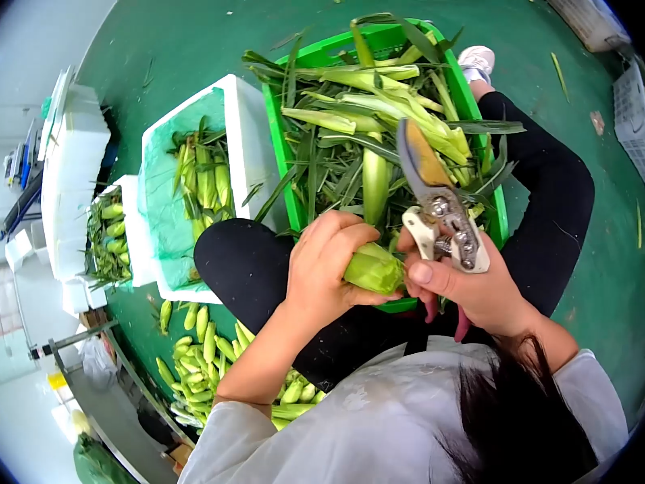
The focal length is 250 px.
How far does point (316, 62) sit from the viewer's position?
1.546 feet

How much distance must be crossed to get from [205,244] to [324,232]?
0.777 feet

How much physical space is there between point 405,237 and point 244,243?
247mm

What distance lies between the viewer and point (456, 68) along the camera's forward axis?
34.6cm

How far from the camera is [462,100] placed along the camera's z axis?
0.37 m

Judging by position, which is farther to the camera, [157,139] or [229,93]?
[157,139]

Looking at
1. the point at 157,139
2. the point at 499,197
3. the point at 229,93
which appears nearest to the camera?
the point at 499,197

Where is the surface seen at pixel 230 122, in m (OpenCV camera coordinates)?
(-0.216, -0.286, 0.512)

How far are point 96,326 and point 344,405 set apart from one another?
2417 mm

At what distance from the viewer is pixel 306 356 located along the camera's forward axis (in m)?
0.38

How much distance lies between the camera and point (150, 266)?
0.71 m

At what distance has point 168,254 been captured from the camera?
29.30 inches

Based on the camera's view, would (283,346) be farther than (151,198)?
No

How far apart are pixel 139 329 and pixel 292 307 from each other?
1.83 m

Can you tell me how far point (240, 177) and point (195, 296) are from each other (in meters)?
0.38

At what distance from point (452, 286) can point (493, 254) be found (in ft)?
0.15

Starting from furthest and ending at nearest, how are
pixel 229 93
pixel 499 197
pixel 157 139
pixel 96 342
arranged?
pixel 96 342
pixel 157 139
pixel 229 93
pixel 499 197

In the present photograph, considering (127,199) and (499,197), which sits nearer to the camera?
(499,197)

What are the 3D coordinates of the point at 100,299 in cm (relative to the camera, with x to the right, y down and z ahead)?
(-196.6, 53.3, 149.8)

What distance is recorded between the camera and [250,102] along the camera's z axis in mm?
559

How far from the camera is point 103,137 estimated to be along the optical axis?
3.239 ft

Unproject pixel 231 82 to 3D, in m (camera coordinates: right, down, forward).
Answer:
(-0.222, -0.399, 0.494)

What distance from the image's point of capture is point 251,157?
1.840 ft
